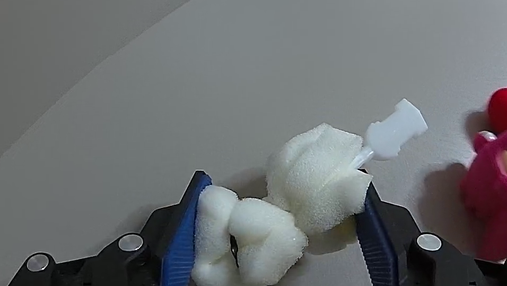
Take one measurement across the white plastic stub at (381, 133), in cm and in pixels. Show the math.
True size ≈ 1.7 cm
Opposite edges: (372, 122), (398, 153)
Size in pixels = √((398 − 372)² + (153 − 122)²) = 40 px
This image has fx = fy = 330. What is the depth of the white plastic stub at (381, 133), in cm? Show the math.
Depth = focal length × true size ÷ size in pixels = 330 × 1.7 ÷ 40 = 14.0 cm
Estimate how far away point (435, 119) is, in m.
0.181
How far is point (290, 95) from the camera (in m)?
0.184
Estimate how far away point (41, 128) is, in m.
0.156
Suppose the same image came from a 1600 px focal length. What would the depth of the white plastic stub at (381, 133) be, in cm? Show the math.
Depth = focal length × true size ÷ size in pixels = 1600 × 1.7 ÷ 40 = 68.0 cm
